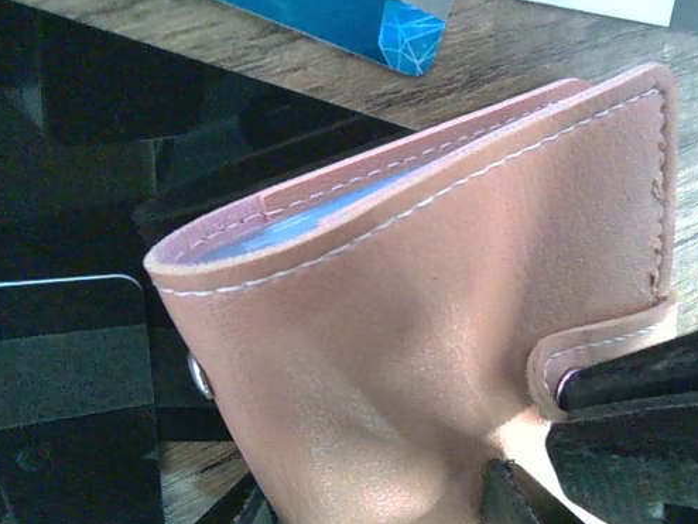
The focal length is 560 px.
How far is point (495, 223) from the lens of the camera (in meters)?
0.071

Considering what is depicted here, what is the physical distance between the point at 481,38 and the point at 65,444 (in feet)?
0.273

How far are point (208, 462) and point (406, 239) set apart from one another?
5.0 centimetres

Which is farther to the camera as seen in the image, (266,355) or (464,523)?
(464,523)

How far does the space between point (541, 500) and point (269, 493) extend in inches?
1.50

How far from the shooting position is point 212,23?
69 mm

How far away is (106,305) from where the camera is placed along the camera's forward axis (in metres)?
0.074

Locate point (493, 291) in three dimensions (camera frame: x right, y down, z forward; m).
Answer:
(0.020, 0.004, 0.074)

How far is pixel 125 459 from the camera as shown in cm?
8.1

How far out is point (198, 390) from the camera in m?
0.083

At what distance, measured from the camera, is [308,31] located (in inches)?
2.85

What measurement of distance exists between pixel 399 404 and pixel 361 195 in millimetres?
28

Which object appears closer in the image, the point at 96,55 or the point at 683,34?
the point at 96,55

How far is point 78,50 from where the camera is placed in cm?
6.4

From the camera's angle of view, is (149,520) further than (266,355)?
Yes

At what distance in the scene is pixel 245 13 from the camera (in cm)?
7.0

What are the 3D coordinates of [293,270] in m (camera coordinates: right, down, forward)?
(-0.006, 0.001, 0.062)

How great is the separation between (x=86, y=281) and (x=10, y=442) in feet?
0.080

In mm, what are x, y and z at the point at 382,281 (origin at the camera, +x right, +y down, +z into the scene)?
(4, 2, 66)

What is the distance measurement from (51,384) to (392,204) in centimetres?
5.1

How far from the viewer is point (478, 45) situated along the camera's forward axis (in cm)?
8.3
